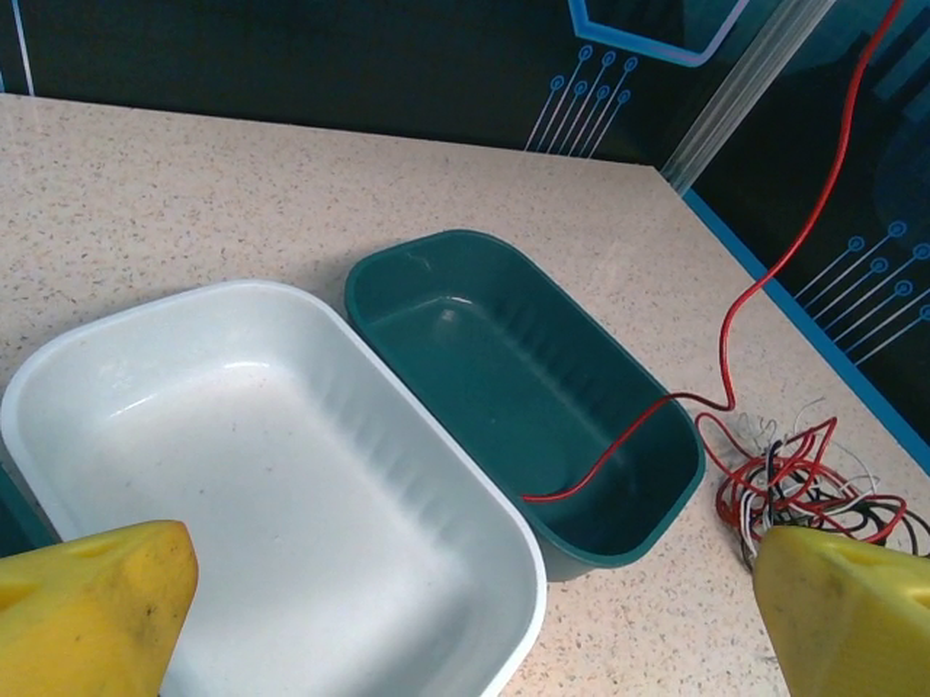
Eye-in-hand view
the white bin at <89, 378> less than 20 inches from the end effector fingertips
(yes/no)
Yes
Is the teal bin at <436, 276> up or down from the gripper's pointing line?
Down
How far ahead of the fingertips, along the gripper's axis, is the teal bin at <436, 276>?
About 34.8 centimeters
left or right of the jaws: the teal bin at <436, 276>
Left
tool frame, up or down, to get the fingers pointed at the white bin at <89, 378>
Down
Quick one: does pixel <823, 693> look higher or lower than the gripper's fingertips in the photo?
Lower
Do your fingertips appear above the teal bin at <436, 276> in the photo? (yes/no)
No
